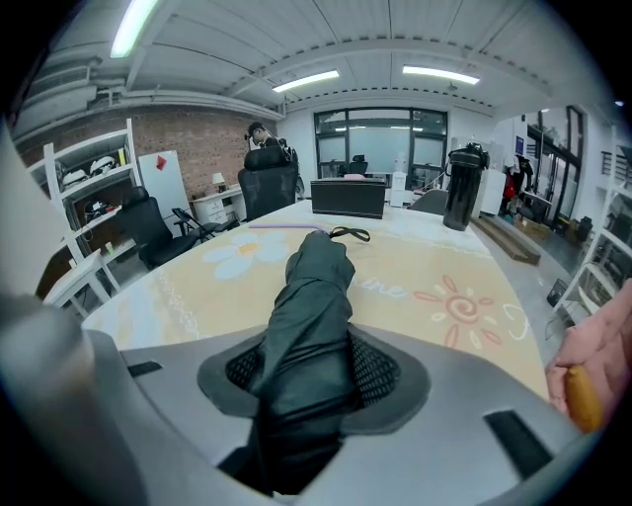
please estimate depth for the umbrella located at (x=318, y=288)
Answer:
10 centimetres
Report the depth value at pixel (x=230, y=133).
Answer:
255 centimetres
Determine whether pixel (x=186, y=286) is positioned at a distance of less than 10 centimetres from the camera.
Answer:
no
Pixel (x=300, y=291) further away than pixel (x=225, y=185)?
Answer:
no
Find the depth of pixel (x=203, y=275).
Answer:
22 centimetres
Relative to pixel (x=197, y=214), how far back does pixel (x=407, y=200) sit?
Answer:
117 centimetres
If you stretched a string from pixel (x=407, y=200) straight to pixel (x=300, y=291), how long would it be?
Answer:
442 centimetres
